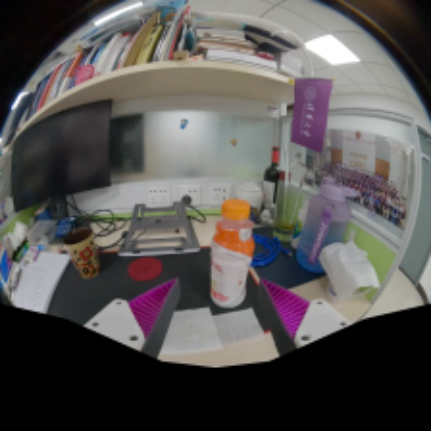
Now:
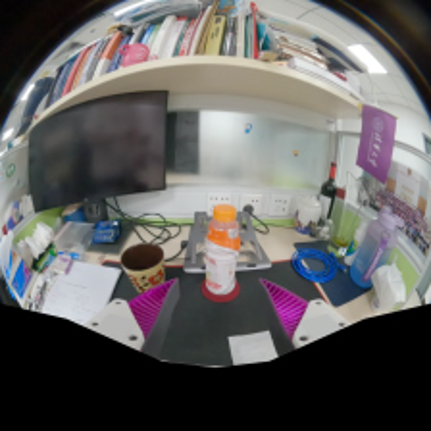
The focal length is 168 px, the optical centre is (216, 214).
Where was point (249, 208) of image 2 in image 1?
[187, 199]
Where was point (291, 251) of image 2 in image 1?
hidden
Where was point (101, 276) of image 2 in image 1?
[56, 260]
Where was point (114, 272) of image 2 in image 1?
[65, 257]
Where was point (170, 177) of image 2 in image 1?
[116, 176]
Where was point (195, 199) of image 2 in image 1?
[137, 193]
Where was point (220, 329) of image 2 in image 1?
hidden
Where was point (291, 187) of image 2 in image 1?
[232, 177]
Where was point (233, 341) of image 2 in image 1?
hidden
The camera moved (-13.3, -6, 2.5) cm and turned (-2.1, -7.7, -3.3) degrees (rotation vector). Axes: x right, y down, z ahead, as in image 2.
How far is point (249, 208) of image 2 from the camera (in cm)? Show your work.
In image 1: (187, 199)
Lens distortion: small
Corrected for the turn = (187, 199) rotated by (2.1, 7.7, 3.3) degrees = (211, 192)
Shift in x = 211 - 249 = -38 px
Pixels from centre = 211 - 216 = -5 px
Depth = (focal length × move right - pixels from centre × move ahead) / shift = (168 × (-13.3) - (-5) × 2.5) / (-38) = (-2234.4 - (-12.5)) / (-38) = -2221.9 / (-38) = 58.5 cm
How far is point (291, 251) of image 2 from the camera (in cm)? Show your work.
In image 1: hidden, so can't triangulate
Depth ≈ 49.2 cm
